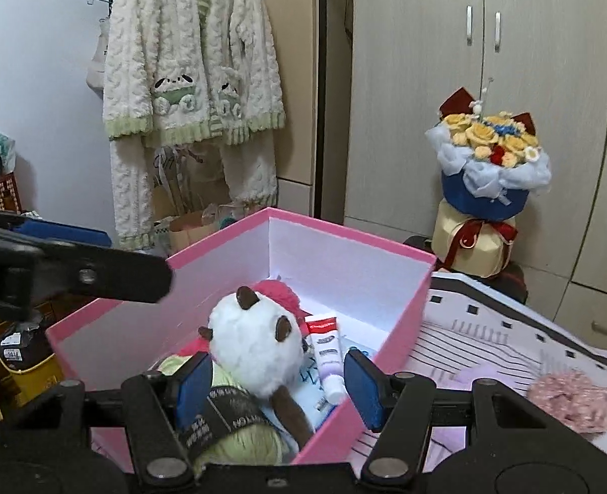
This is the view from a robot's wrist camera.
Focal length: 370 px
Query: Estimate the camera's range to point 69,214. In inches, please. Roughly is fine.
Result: 53 inches.
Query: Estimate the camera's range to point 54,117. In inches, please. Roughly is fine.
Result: 46 inches.
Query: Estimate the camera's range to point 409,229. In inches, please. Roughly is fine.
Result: 42 inches.
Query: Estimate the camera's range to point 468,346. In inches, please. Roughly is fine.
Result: 16 inches.
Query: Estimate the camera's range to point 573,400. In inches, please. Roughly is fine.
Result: 10 inches.
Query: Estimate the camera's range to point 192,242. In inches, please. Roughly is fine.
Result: 45 inches.
